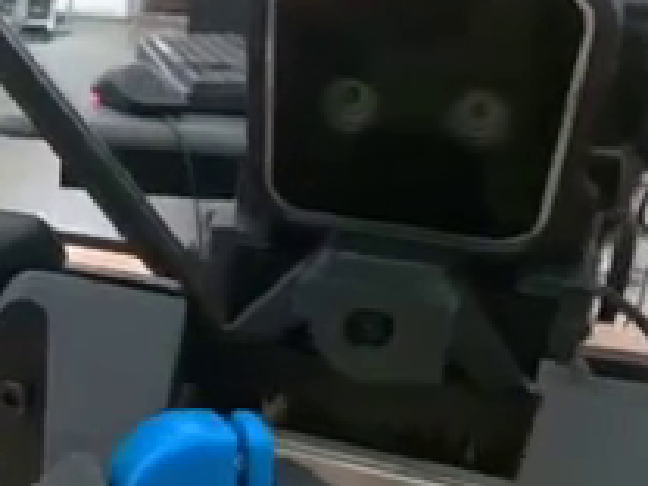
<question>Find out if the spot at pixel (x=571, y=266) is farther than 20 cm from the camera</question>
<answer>No</answer>
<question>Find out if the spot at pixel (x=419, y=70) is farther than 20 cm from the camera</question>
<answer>No</answer>
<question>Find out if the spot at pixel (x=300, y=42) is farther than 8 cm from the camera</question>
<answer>Yes</answer>
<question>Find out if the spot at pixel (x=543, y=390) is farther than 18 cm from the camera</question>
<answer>No</answer>
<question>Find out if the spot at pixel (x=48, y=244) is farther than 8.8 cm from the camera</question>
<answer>Yes</answer>
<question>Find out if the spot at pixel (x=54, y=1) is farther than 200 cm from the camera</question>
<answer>Yes</answer>
